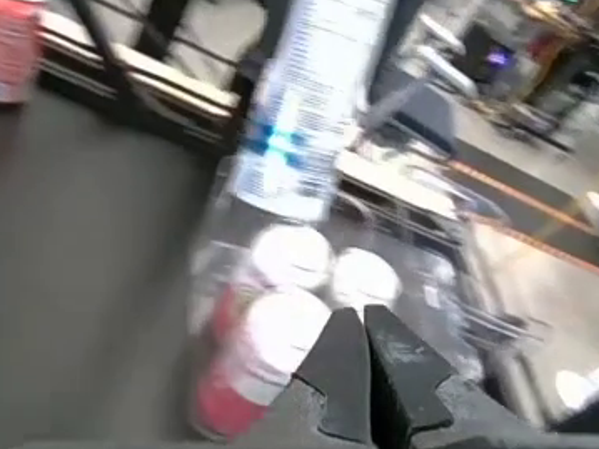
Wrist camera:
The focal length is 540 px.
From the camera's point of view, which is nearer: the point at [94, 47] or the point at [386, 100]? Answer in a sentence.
The nearer to the camera, of the point at [94, 47] and the point at [386, 100], is the point at [94, 47].
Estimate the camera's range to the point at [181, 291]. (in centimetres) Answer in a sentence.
The camera sees the point at [181, 291] at a depth of 52 centimeters.
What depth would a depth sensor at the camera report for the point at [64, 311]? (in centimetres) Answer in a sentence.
The depth of the point at [64, 311] is 44 centimeters.
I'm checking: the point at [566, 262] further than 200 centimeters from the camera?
Yes.
